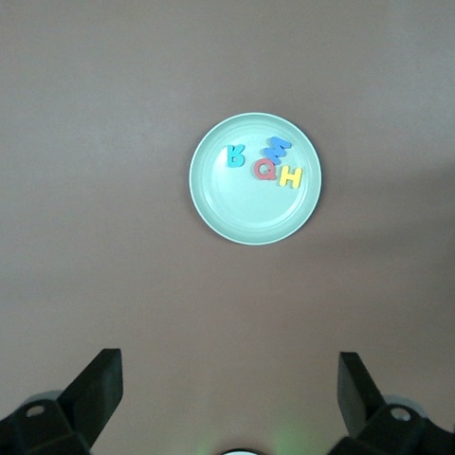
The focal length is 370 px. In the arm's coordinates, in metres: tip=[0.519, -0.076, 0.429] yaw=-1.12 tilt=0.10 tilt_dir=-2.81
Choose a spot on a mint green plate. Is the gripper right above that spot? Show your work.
Mint green plate: pixel (252, 210)
Where the gripper would land: (250, 220)
Error right in the image ≈ 0.004 m
Error up in the image ≈ 0.016 m
Image right, in the arm's axes = (cos(yaw), sin(yaw)) = (cos(-1.12), sin(-1.12)) = (0.436, -0.900)
Image up, in the arm's axes = (-sin(yaw), cos(yaw)) = (0.900, 0.436)
Move = error right × image right + error up × image up = 0.004 × (0.436, -0.900) + 0.016 × (0.900, 0.436) = (0.016, 0.003) m
Goal = tip + move = (0.519, -0.076) + (0.016, 0.003) = (0.535, -0.073) m
Length of the move = √(0.016² + 0.003²) = 0.016 m
Lined up (within 0.02 m)? 0.016 < 0.02, so yes
